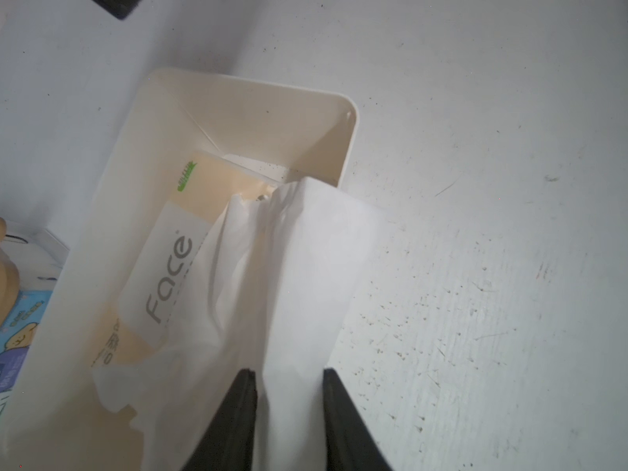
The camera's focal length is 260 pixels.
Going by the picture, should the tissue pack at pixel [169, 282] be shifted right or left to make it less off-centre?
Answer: right
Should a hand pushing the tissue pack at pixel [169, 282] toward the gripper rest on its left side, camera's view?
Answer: yes
